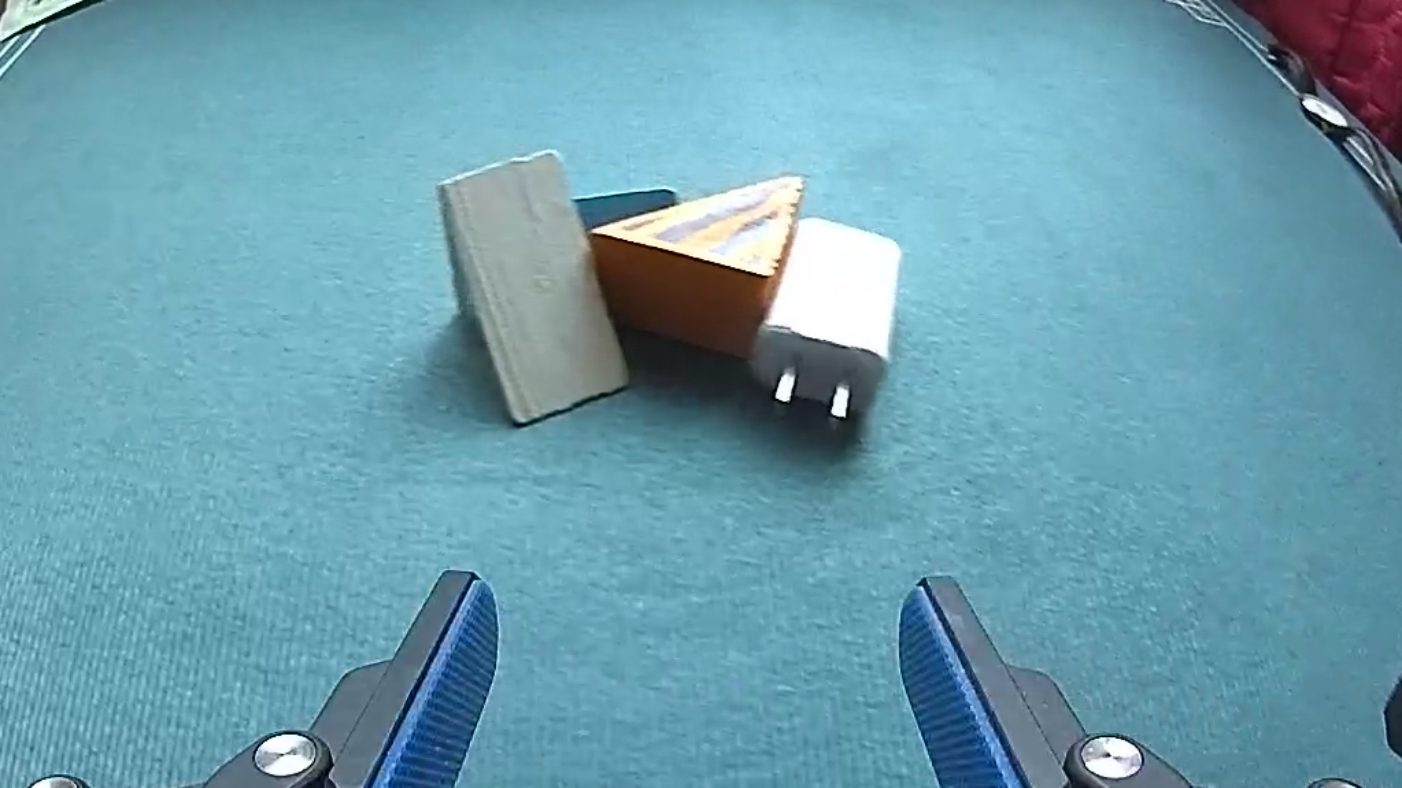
**is the orange block seen at column 694, row 272 thinner than 2.4 cm across**
No

**how far away is the orange block seen at column 694, row 272 from the camera in this shot
Round it.**
Close to 19 cm.

